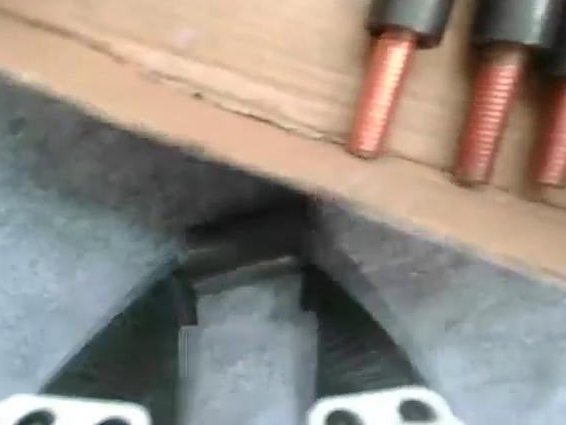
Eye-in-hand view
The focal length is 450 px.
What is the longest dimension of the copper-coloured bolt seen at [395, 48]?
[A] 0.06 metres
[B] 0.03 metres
[B]
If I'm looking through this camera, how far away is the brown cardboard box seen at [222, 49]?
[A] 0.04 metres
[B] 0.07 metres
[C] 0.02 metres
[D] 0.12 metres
[D]
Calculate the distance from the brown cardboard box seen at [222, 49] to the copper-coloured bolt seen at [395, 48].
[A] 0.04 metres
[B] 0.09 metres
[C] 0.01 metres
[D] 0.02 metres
[A]
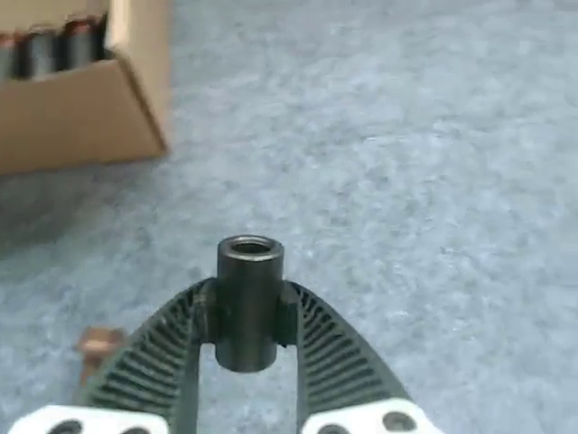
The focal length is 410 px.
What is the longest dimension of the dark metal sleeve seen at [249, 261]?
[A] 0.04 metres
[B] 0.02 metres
[A]
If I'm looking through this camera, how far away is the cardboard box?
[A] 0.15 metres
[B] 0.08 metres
[A]
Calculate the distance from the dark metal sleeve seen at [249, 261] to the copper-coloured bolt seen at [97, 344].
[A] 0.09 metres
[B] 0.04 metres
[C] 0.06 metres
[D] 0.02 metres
[A]
